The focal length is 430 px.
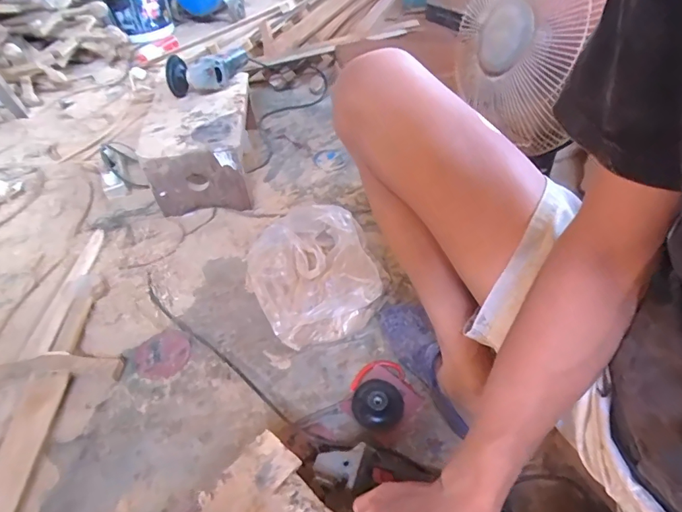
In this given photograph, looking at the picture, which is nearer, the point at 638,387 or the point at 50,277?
the point at 638,387

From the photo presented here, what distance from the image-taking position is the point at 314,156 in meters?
1.239

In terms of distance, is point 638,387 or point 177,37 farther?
point 177,37

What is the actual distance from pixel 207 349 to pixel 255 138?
0.700 meters

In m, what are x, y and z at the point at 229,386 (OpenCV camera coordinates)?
(-0.197, 0.231, 0.767)

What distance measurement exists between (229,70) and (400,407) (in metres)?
0.941

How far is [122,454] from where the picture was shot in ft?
2.289

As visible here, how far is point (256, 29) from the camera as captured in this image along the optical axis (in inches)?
59.82

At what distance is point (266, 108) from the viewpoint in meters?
1.452

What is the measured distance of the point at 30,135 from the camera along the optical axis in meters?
1.354

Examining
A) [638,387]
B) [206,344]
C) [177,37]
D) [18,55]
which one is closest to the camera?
[638,387]

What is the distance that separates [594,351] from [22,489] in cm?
80.9

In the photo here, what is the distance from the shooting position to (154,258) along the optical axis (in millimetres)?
970

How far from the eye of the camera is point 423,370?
706mm

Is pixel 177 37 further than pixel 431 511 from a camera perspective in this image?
Yes

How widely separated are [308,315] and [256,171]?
1.888ft

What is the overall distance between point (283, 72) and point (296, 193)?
523mm

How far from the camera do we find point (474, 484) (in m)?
0.382

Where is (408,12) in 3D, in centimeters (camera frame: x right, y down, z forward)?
(29.7, -106.9, 190.1)

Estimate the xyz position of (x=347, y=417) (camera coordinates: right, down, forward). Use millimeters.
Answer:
(10, 264, 711)

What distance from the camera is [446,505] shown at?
0.390 metres

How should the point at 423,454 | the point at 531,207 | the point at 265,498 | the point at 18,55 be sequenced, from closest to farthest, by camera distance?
the point at 531,207 < the point at 265,498 < the point at 423,454 < the point at 18,55

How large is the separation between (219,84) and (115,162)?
0.366m
